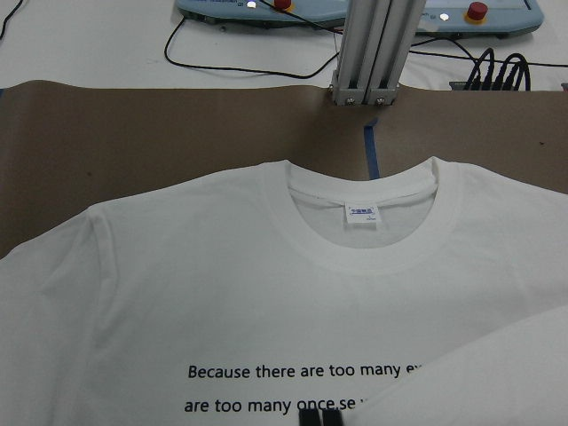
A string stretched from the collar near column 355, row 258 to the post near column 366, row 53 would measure 19.6cm.
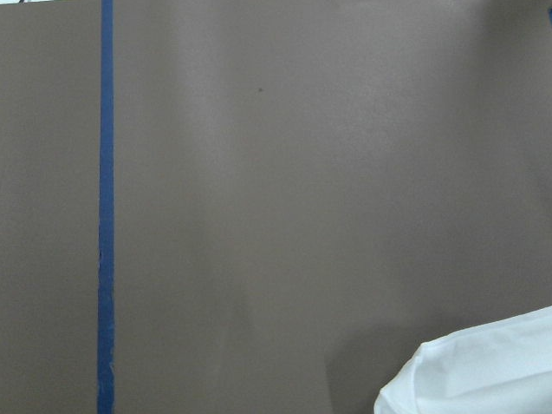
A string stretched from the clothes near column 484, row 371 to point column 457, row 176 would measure 13.7cm.
